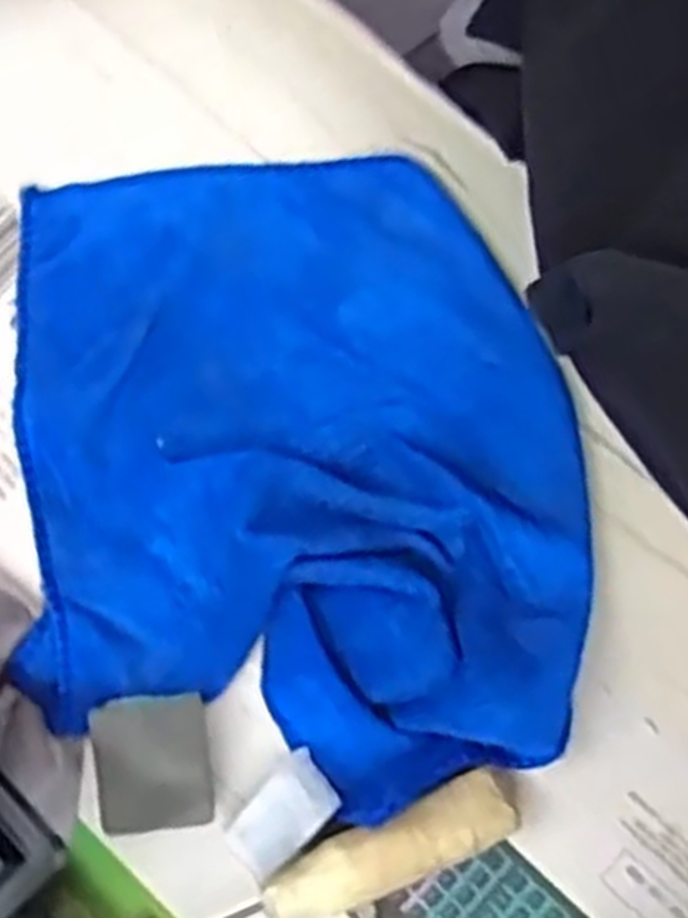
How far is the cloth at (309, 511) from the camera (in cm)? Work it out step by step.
Edges: (338, 161), (342, 823)
Physical size ≈ 24.4 cm
Apparent size = √((342 - 338)² + (823 - 161)²) = 662 px
Focal length ≈ 1170 px
Depth = focal length × physical size / apparent size = 1170 × 24.4 / 662 = 43.1 cm
